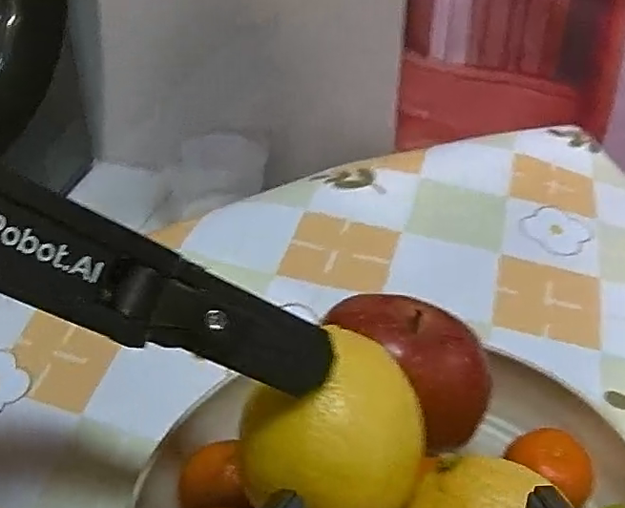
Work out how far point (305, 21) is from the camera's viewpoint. 1035 mm
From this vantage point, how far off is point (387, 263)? 367 mm
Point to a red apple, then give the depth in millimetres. (431, 352), 242 mm
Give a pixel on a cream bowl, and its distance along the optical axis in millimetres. (551, 400), 270 mm
